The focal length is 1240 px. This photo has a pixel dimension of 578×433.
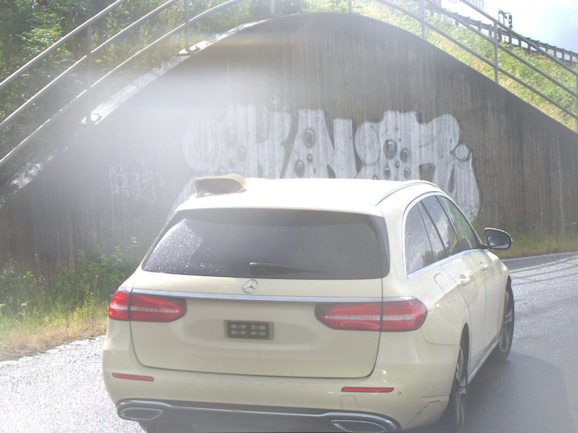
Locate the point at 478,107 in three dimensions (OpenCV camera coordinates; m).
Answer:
(3.22, -1.84, 20.94)

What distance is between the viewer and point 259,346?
596 cm

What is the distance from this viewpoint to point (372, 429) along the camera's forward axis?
567 cm

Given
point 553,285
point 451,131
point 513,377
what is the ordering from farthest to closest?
point 451,131, point 553,285, point 513,377

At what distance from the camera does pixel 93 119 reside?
50.2 feet

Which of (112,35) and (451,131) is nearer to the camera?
(112,35)

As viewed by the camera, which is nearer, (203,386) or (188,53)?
(203,386)

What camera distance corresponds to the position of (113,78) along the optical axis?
646 inches

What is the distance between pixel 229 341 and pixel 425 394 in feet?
3.14

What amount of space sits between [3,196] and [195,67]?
3569 mm

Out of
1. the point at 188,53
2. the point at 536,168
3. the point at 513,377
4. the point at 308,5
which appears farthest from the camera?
the point at 536,168

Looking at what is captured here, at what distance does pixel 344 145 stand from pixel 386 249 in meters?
12.7

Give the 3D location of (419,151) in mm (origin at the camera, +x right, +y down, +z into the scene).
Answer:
(2106, -1050, 19942)

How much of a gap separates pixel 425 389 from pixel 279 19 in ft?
41.3

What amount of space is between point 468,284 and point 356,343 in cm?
133

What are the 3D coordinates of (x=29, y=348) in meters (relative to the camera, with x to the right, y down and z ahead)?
(-2.16, 1.09, 10.32)

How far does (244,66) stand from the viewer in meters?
17.0

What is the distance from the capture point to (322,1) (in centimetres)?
1917

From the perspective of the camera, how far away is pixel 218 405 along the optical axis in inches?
230

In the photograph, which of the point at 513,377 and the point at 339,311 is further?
the point at 513,377

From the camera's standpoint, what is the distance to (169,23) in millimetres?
17955

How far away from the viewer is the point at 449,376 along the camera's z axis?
19.9 ft

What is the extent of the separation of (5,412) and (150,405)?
2.49 metres
